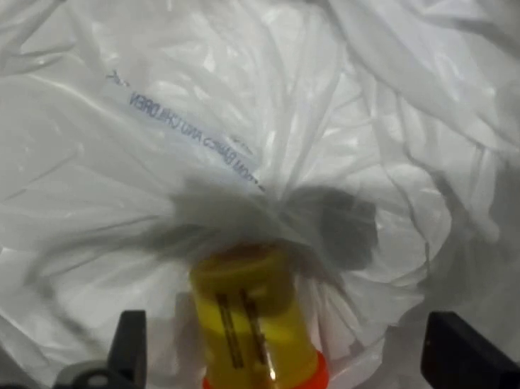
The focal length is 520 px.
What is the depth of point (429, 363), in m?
0.157
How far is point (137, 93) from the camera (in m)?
0.194
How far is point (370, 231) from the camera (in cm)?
20.4
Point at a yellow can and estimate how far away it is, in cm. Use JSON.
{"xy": [267, 373], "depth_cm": 19.5}
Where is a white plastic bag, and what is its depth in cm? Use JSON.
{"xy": [399, 135], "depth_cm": 19.0}
